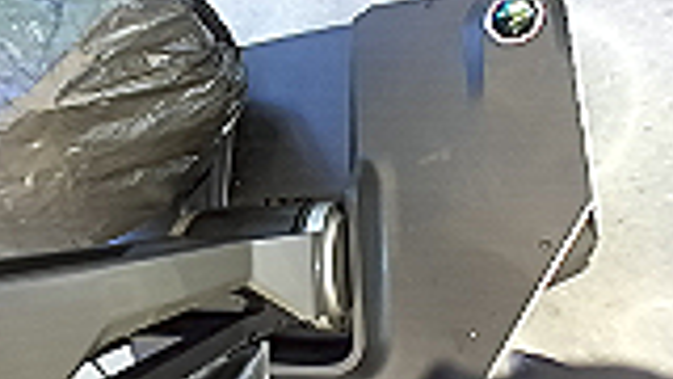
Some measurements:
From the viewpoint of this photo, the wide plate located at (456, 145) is 400 millimeters away.
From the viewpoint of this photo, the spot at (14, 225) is 292 millimeters away.
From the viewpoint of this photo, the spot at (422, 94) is 415 millimeters away.
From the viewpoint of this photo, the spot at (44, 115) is 266 millimeters away.
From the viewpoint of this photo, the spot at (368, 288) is 399 millimeters away.
